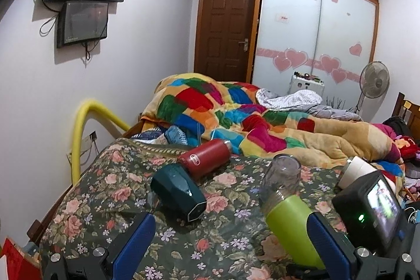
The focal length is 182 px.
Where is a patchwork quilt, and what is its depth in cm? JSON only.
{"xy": [254, 117], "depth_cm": 78.1}
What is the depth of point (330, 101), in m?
1.98
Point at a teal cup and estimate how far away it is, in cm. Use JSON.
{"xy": [178, 192], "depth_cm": 27.4}
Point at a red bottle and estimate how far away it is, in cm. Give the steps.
Pixel: (206, 156)
Endpoints: (199, 145), (214, 169)
Size in pixels = √((214 − 199)² + (169 − 145)²) = 28 px
Real size ≈ 6.0 cm
Depth = focal length × real size / size in pixels = 182 × 6.0 / 28 = 39.0 cm
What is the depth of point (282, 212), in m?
0.22
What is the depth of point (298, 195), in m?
0.36
